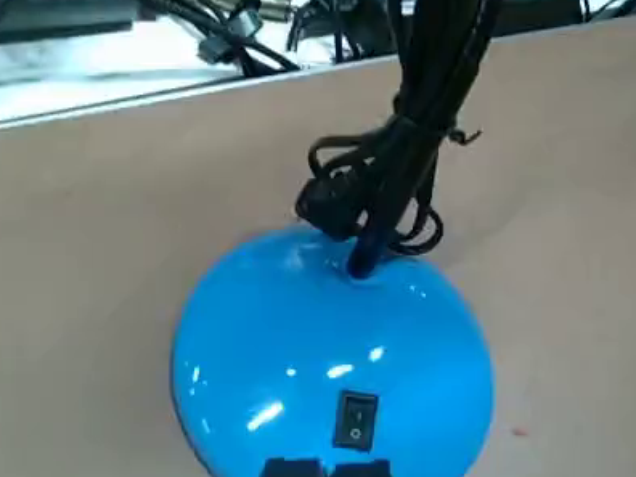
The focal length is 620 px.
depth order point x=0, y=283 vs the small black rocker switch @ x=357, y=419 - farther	Point x=0, y=283
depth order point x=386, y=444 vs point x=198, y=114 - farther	Point x=198, y=114
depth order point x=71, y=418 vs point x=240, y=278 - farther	Point x=240, y=278
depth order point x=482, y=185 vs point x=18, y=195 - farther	Point x=482, y=185
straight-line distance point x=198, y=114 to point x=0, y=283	13.1 cm
